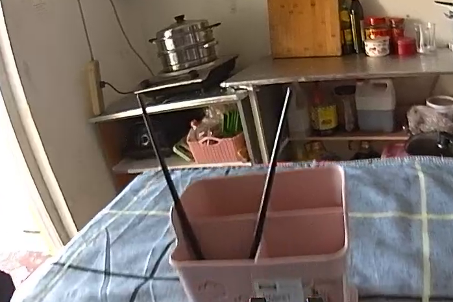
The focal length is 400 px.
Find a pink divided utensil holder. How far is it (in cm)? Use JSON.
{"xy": [211, 283], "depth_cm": 32.4}
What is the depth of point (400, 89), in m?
1.573
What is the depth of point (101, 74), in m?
1.566
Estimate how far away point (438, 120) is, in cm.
146.5
